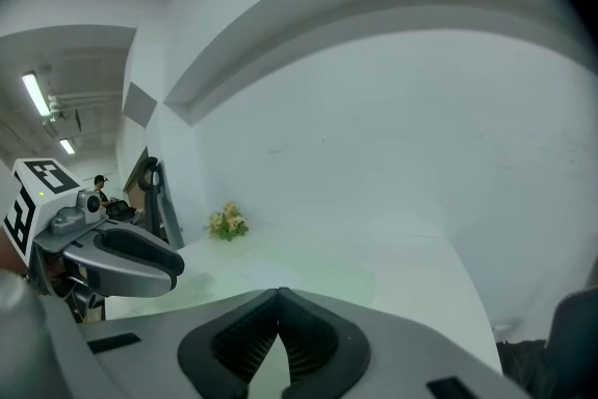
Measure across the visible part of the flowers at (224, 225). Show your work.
Real size ≈ 14.9 cm
Endpoints: (210, 234), (242, 214)
Size in pixels = √((242 - 210)² + (234 - 214)²) = 38 px
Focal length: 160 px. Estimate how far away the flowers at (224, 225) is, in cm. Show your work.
Depth = focal length · real size / size in pixels = 160 · 14.9 / 38 = 62.7 cm
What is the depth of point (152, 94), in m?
0.59
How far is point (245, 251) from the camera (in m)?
0.46
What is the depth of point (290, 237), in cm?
51.0
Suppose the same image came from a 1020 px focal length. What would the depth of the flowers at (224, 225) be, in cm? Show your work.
Depth = focal length · real size / size in pixels = 1020 · 14.9 / 38 = 399.9 cm
